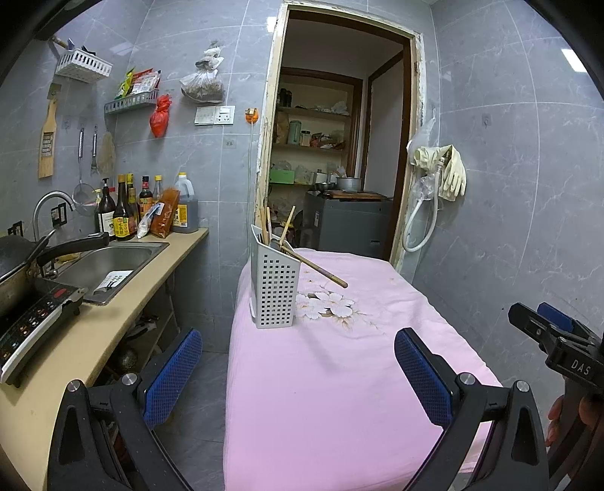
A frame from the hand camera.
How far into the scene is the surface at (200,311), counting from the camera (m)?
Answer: approximately 1.127 m
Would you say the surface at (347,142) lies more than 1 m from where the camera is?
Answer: yes
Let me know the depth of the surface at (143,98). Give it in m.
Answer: approximately 0.608 m
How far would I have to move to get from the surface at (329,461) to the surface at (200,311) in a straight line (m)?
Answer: approximately 1.087 m
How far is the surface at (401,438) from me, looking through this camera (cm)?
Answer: approximately 21.4 cm
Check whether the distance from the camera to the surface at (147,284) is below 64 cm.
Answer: yes
